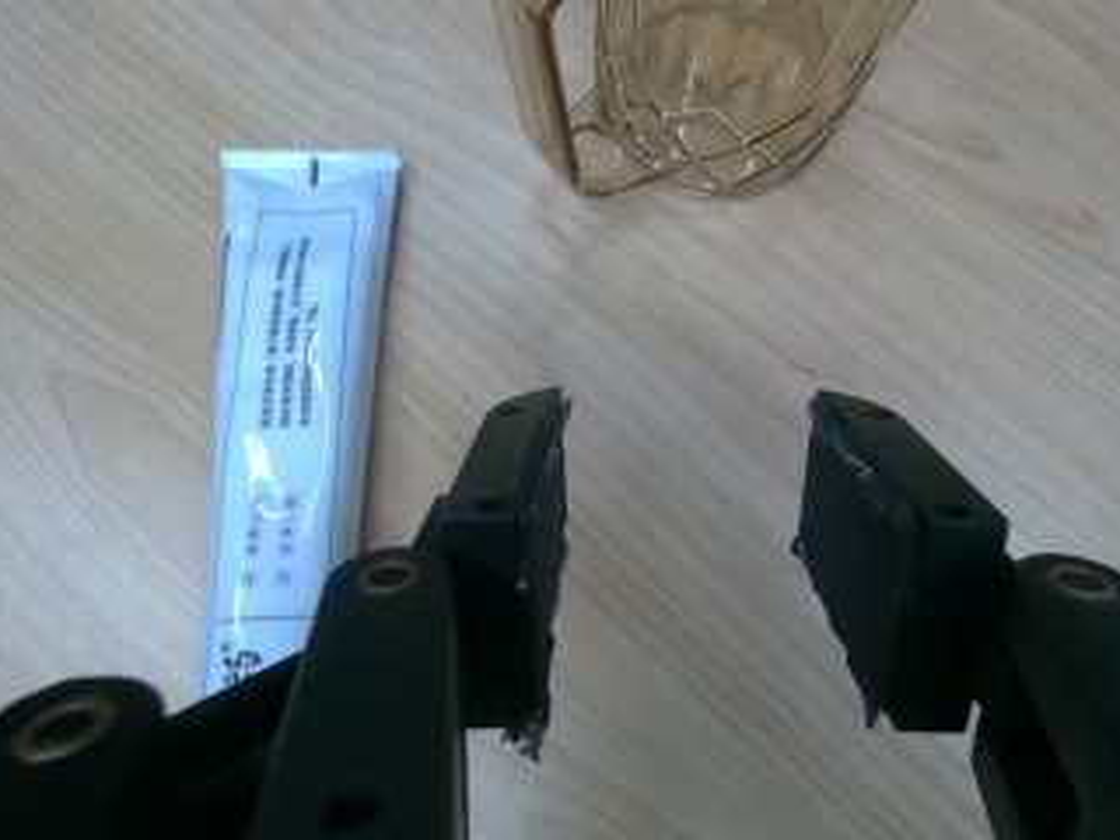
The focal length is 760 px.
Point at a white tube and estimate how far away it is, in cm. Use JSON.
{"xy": [309, 201], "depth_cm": 19.9}
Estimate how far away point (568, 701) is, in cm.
17.7
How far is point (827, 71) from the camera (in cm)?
16.8
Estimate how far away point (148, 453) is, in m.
0.186
